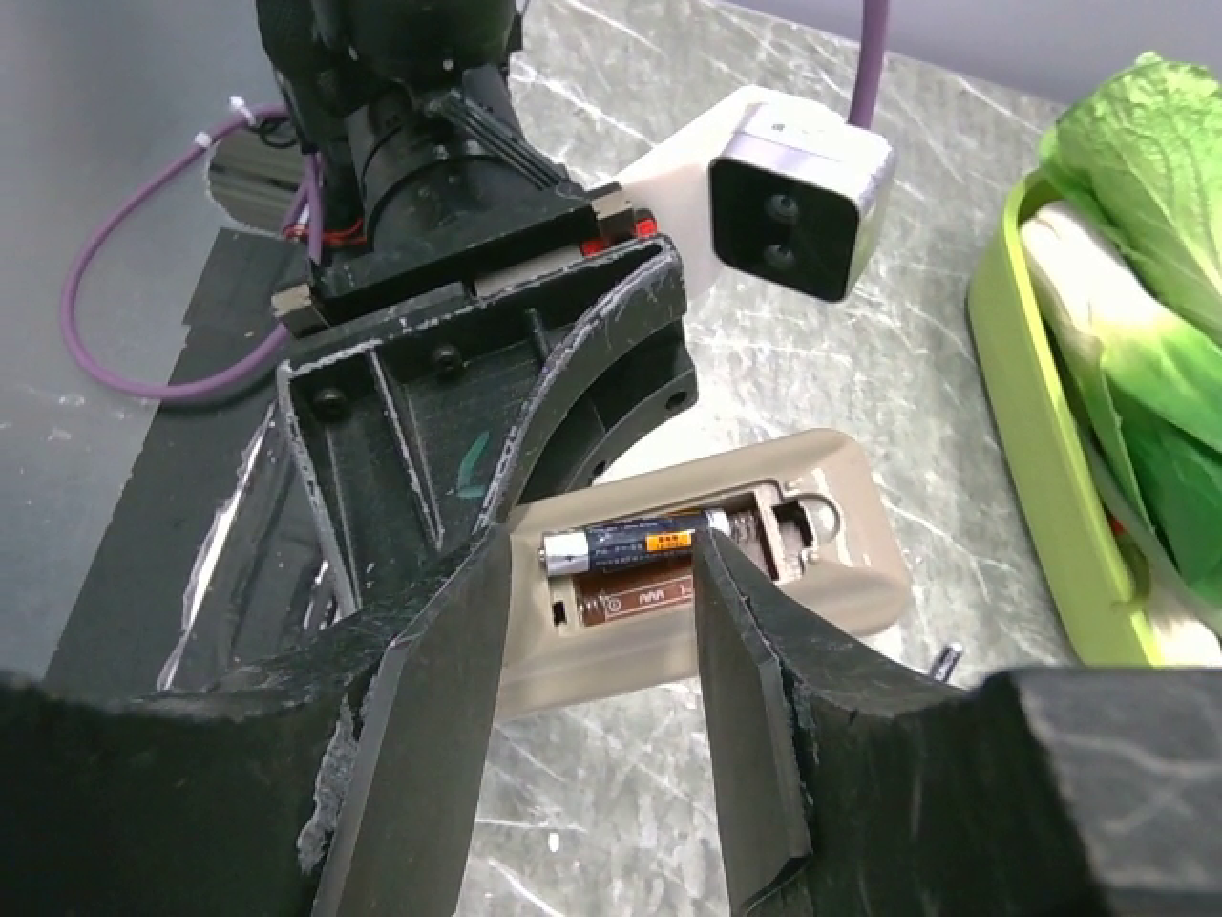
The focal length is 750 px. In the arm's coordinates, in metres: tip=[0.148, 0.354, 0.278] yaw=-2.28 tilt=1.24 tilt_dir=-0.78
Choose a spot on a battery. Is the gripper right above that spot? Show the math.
Battery: pixel (608, 545)
Spot straight below the gripper: (585, 568)
Gap right in the image: about 0.005 m
Gap up in the image: about 0.005 m
Image right, in the arm's axes = (cos(yaw), sin(yaw)) = (cos(-2.28), sin(-2.28)) = (-0.651, -0.759)
Image up, in the arm's axes = (-sin(yaw), cos(yaw)) = (0.759, -0.651)
Move = gap right * image right + gap up * image up = 0.005 * (-0.651, -0.759) + 0.005 * (0.759, -0.651) = (0.001, -0.007) m
Goal = tip + move = (0.148, 0.354) + (0.001, -0.007) = (0.149, 0.347) m
Length of the move = sqrt(0.001^2 + (-0.007)^2) = 0.007 m
Lined up (within 0.02 m)? 0.007 < 0.02, so yes
